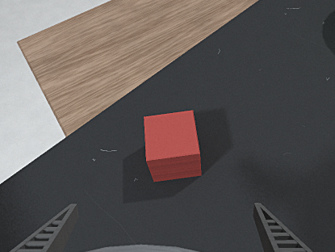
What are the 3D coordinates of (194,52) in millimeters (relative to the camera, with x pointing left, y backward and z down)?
(-26, -304, -70)

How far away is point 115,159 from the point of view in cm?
24.9

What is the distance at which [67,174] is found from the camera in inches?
9.74

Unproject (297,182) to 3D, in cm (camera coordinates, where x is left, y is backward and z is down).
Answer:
(-9.2, -22.1, 4.0)

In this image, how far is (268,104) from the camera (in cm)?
26.1

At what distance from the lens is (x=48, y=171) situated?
0.822 ft

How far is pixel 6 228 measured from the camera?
229 mm

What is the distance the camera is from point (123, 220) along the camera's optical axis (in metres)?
0.22

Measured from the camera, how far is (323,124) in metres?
0.24

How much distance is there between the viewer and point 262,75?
279 millimetres
